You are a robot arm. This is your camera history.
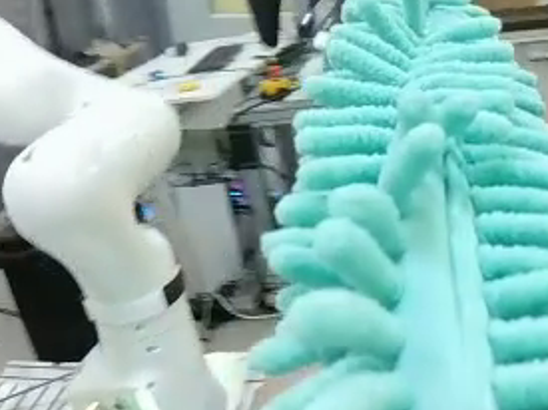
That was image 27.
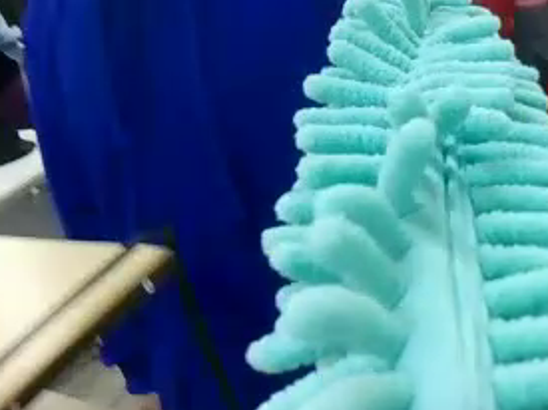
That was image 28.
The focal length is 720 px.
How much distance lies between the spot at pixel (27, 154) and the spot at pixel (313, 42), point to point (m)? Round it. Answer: 1.9
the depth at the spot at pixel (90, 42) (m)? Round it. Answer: 0.7
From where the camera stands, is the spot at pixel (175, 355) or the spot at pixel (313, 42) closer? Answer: spot at pixel (313, 42)
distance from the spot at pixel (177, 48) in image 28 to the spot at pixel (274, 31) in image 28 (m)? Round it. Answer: 0.1
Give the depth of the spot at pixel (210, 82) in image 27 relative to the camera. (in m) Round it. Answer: 2.4
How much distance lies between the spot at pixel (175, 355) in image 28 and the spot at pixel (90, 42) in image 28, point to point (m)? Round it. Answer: 0.4
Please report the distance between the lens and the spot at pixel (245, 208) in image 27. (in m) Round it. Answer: 2.5
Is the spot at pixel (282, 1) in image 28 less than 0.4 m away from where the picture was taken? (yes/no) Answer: No.
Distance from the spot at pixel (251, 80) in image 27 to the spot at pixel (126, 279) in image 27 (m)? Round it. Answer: 1.8
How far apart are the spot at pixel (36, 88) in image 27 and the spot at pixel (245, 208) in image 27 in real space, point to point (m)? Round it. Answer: 1.7
